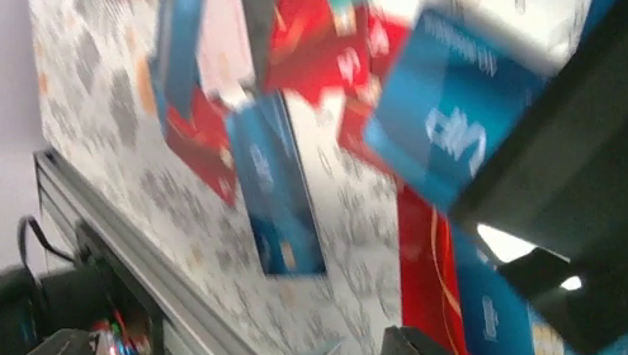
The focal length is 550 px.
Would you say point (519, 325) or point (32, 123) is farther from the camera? point (32, 123)
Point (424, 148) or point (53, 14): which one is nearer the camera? point (424, 148)
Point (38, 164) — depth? roughly 68.8 centimeters
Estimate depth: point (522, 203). roughly 15.9 centimeters
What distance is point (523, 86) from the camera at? roughly 15.4 centimeters
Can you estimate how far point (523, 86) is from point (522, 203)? roughly 3.2 centimeters
